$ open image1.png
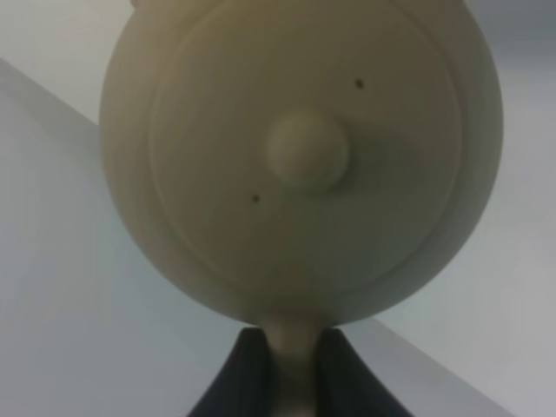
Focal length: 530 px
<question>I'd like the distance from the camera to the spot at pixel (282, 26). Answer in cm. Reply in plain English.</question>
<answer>From where the picture was taken, the spot at pixel (282, 26) is about 9.2 cm away.</answer>
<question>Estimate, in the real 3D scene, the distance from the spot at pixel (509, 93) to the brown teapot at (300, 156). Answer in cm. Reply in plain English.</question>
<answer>As the crow flies, the spot at pixel (509, 93) to the brown teapot at (300, 156) is 13.5 cm.</answer>
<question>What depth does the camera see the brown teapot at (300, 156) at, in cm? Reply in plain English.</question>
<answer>From the viewpoint of this photo, the brown teapot at (300, 156) is 9.5 cm away.</answer>
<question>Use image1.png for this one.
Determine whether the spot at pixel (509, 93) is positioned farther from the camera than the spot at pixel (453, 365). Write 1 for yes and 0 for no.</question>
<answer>0</answer>
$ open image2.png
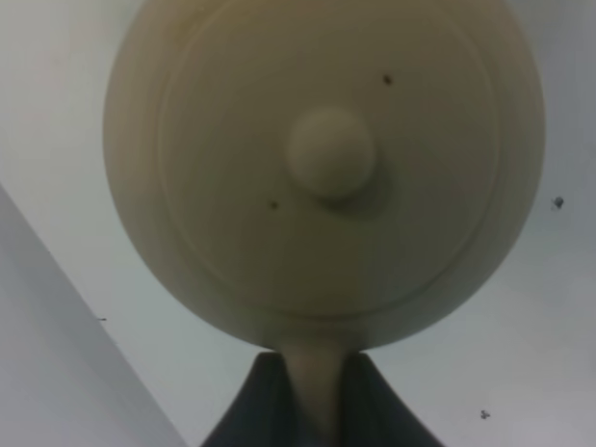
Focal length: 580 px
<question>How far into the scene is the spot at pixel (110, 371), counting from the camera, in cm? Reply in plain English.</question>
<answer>Looking through the camera, the spot at pixel (110, 371) is about 37.5 cm away.</answer>
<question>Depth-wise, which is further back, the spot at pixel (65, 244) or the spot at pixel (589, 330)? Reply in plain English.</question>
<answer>Comparing the spot at pixel (589, 330) and the spot at pixel (65, 244), the more distant object is the spot at pixel (65, 244).</answer>
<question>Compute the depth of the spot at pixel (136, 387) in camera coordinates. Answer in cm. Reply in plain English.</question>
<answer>Seen from the camera, the spot at pixel (136, 387) lies at a depth of 37.9 cm.</answer>
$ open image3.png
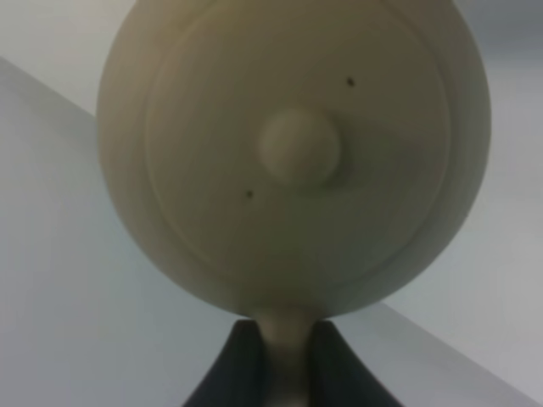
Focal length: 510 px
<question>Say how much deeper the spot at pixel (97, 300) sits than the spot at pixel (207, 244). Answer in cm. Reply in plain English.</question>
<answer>Depth-wise, the spot at pixel (97, 300) exceeds the spot at pixel (207, 244) by 25.7 cm.</answer>
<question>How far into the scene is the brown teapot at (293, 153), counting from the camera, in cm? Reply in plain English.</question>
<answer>The range from the camera to the brown teapot at (293, 153) is 9.6 cm.</answer>
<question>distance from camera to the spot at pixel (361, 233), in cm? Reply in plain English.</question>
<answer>The spot at pixel (361, 233) is at a depth of 10.6 cm.</answer>
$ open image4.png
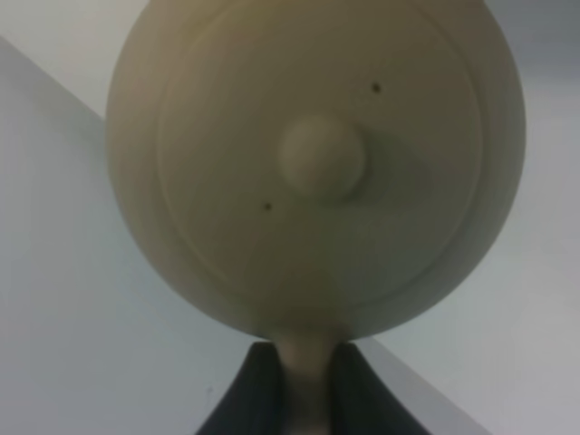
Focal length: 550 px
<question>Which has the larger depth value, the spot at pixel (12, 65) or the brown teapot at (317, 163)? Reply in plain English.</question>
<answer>Of the spot at pixel (12, 65) and the brown teapot at (317, 163), the camera is farther from the spot at pixel (12, 65).</answer>
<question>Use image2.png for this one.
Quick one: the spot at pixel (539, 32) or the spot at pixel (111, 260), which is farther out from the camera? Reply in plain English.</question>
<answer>Comparing how far the spot at pixel (111, 260) and the spot at pixel (539, 32) are from the camera, the farther is the spot at pixel (111, 260).</answer>
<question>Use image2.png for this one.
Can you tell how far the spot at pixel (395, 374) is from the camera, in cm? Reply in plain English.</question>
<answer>The distance from the camera to the spot at pixel (395, 374) is 29.4 cm.</answer>
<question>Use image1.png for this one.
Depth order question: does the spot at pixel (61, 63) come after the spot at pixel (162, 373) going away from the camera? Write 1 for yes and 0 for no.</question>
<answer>0</answer>
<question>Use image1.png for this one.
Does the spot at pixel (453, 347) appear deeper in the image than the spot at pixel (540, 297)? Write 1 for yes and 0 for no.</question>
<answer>1</answer>
